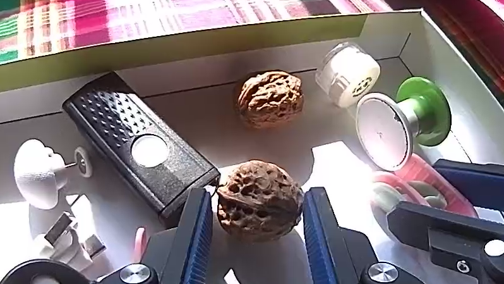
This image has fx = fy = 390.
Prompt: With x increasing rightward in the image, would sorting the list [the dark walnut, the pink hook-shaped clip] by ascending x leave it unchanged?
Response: yes

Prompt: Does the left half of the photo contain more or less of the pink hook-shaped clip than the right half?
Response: less

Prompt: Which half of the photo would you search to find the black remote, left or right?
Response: left

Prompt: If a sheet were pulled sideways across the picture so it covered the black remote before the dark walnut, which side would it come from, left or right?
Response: left

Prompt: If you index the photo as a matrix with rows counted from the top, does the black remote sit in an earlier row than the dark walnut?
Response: yes

